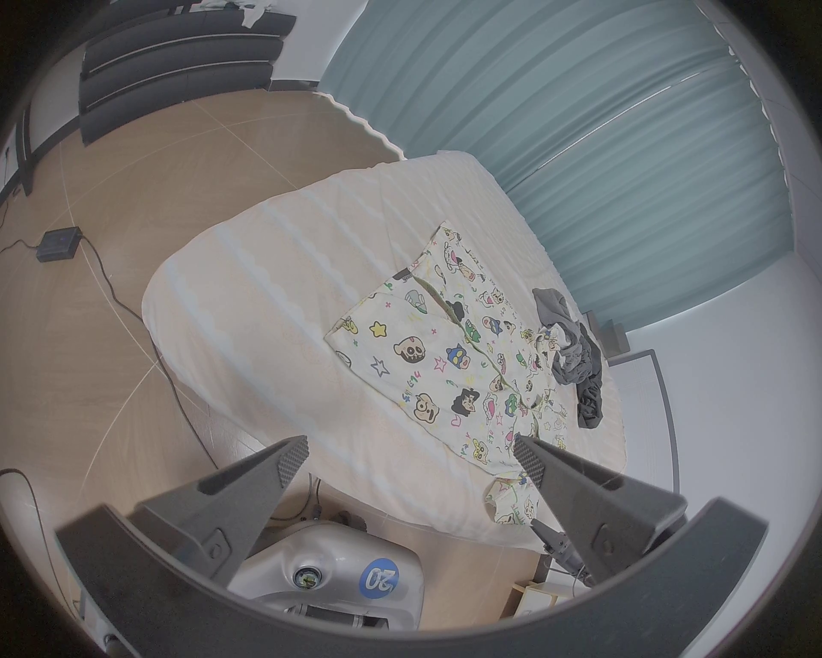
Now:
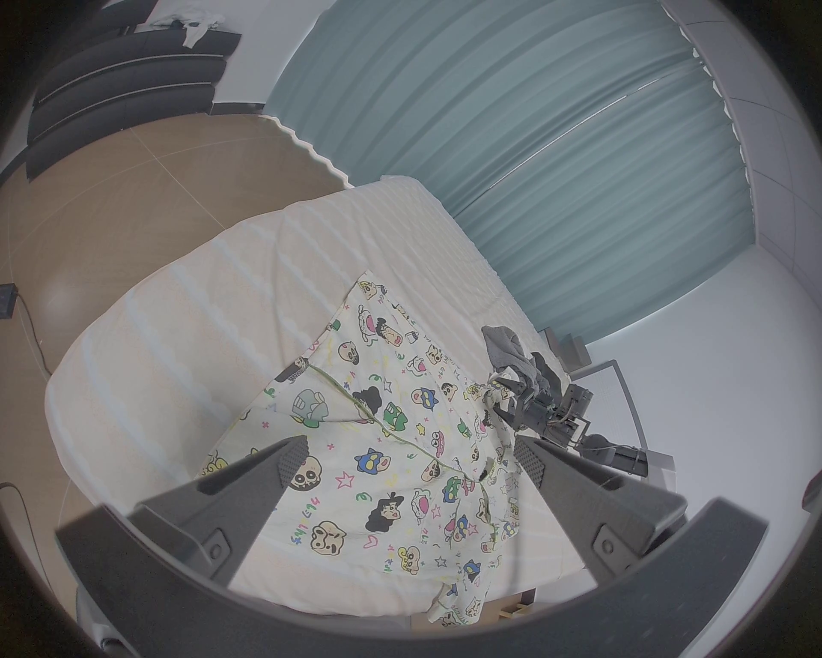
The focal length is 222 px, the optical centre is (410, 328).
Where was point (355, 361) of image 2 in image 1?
[444, 281]
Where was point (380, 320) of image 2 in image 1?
[458, 259]
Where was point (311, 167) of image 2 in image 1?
[367, 141]
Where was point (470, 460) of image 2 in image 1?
[525, 388]
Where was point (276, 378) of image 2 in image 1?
[393, 276]
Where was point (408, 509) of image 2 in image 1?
[481, 407]
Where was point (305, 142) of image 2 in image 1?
[360, 118]
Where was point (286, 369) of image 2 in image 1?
[399, 272]
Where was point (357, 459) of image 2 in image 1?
[448, 351]
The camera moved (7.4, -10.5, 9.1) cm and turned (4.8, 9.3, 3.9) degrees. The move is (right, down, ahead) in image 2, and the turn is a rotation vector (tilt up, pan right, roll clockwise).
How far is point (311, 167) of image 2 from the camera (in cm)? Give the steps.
In image 1: (367, 141)
Lens distortion: too large to triangulate
Depth by eye ~ 120.7 cm
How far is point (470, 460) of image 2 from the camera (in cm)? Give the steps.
In image 1: (525, 388)
Lens distortion: too large to triangulate
Depth by eye ~ 40.5 cm
